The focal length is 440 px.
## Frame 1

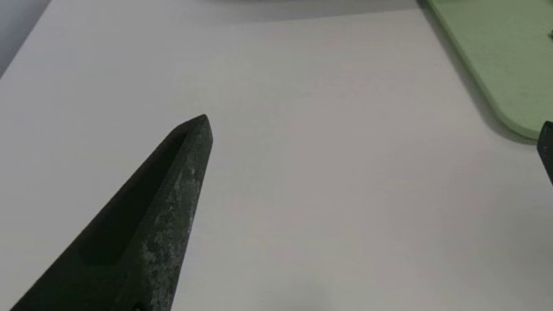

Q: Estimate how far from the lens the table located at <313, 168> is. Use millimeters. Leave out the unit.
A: 318
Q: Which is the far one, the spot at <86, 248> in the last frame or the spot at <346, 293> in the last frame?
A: spot at <346, 293> in the last frame
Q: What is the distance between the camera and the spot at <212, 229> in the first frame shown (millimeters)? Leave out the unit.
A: 293
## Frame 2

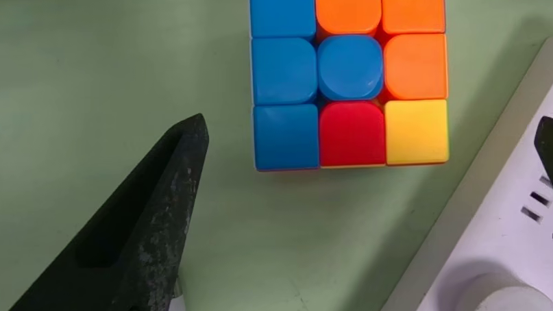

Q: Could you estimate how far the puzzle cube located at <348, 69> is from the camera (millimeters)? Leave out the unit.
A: 123
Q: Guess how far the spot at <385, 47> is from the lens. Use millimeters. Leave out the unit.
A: 123
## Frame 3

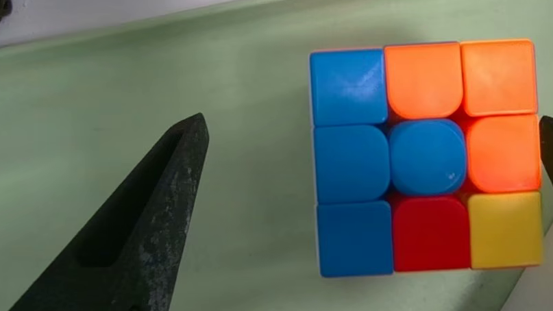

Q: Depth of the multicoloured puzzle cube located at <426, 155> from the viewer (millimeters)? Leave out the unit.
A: 103
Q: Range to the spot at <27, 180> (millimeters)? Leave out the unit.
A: 180
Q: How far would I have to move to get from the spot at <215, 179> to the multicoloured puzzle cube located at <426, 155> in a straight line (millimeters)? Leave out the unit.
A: 90
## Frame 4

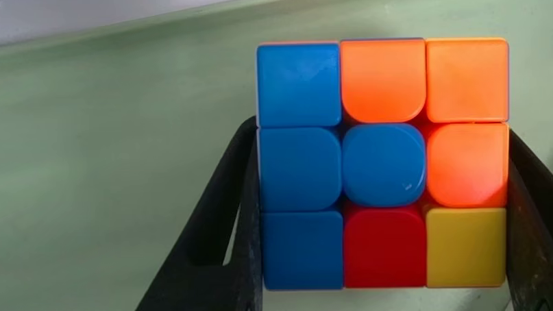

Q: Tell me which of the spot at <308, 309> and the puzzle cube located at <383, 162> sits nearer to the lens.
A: puzzle cube located at <383, 162>
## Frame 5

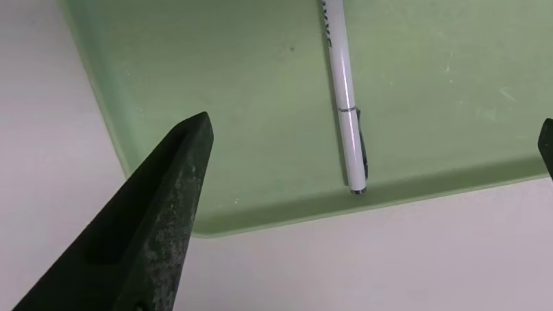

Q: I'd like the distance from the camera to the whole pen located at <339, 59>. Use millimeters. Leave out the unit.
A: 204
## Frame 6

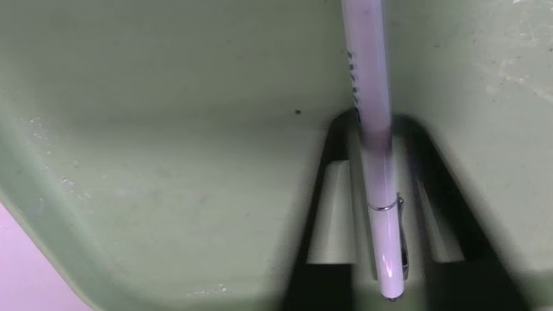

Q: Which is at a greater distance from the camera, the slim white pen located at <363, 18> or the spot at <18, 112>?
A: spot at <18, 112>
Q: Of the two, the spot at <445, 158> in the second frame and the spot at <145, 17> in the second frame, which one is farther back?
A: spot at <145, 17> in the second frame
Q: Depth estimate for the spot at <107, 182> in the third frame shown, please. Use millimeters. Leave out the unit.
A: 176
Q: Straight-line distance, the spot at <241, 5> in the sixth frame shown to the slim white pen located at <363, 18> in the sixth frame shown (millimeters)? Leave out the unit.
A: 30
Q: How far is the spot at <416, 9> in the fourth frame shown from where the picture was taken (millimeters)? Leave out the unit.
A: 155
